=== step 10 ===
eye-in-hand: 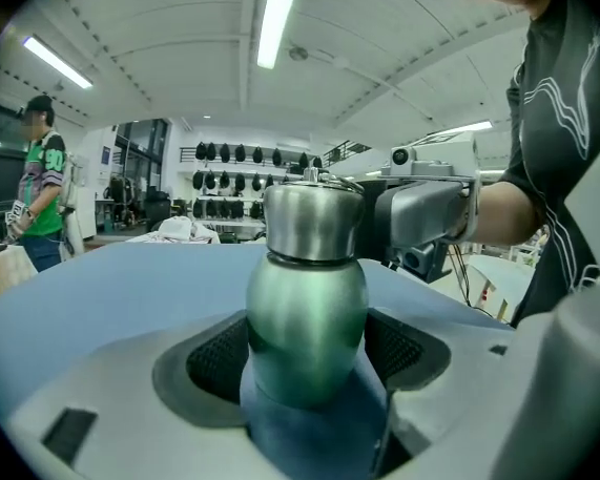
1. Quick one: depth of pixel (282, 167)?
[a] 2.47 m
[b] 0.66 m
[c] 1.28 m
a
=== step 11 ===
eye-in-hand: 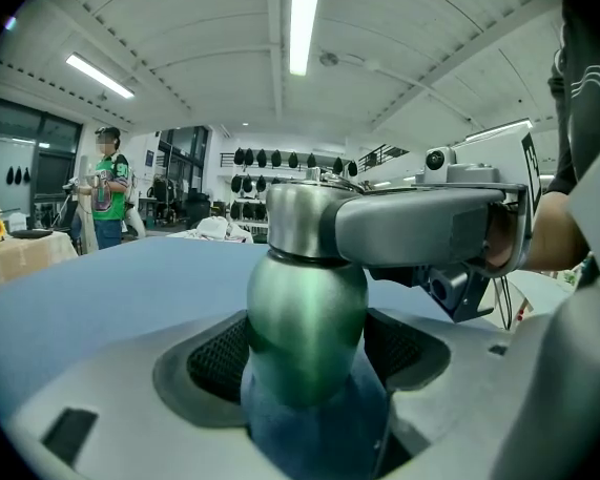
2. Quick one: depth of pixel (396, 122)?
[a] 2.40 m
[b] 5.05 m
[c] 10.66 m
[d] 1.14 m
a
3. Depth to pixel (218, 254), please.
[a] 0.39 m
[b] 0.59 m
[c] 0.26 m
a
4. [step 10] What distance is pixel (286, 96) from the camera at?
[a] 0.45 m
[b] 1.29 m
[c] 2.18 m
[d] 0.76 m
c
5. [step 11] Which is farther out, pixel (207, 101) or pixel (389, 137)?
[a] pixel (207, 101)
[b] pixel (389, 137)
b
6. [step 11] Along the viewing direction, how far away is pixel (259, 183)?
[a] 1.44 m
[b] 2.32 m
b
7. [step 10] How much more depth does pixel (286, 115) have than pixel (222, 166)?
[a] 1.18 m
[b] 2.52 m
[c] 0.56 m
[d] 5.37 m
c
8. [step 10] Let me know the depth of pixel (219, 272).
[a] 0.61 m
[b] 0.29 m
b
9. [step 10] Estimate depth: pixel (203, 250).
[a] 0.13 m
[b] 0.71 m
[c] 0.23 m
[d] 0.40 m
d
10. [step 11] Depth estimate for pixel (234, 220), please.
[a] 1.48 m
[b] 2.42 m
b
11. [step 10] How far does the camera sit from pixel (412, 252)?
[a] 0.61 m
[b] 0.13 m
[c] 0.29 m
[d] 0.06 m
b
